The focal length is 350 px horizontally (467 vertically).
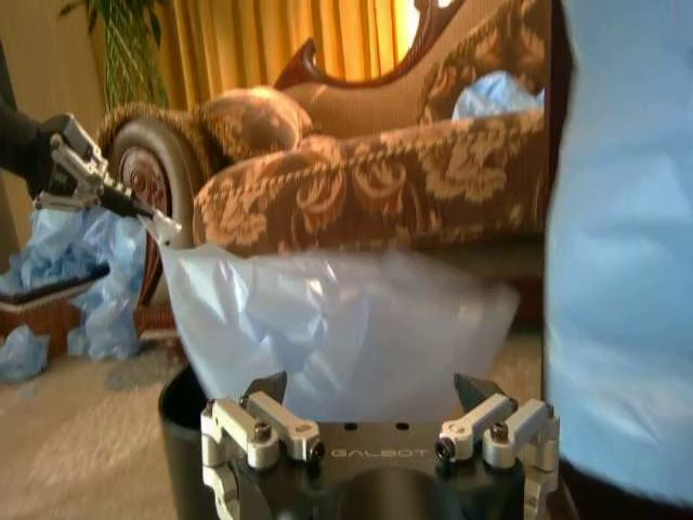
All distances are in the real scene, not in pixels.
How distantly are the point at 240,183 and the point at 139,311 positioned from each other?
510 mm

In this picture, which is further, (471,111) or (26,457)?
(471,111)

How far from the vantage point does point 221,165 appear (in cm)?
112.0

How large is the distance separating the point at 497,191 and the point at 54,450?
115.8 centimetres

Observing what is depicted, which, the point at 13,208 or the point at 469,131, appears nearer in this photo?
the point at 469,131

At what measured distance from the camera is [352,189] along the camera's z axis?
0.89 m

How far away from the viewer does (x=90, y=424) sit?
0.93 meters

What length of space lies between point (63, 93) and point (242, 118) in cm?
200.3

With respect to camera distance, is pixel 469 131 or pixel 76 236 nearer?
pixel 469 131

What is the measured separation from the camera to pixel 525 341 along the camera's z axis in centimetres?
98.9

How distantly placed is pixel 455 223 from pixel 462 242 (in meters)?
0.11

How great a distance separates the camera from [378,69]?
2340 mm

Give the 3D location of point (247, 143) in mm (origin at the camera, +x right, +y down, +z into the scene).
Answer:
(-313, -283, 1073)

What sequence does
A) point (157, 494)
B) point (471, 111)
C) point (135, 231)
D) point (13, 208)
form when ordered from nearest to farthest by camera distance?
point (157, 494) < point (471, 111) < point (135, 231) < point (13, 208)

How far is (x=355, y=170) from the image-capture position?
2.901ft

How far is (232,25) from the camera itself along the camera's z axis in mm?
2501

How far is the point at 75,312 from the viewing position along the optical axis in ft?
4.53

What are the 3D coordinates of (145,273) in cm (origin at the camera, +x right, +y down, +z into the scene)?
(-64.4, 1.5, 110.4)

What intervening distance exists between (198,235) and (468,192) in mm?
722

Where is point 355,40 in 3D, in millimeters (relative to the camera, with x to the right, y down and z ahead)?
(38, -1134, 2343)

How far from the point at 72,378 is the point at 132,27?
1.71 metres

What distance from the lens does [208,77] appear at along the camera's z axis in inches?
102.72

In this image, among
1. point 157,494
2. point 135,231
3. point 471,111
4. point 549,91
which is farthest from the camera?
point 135,231
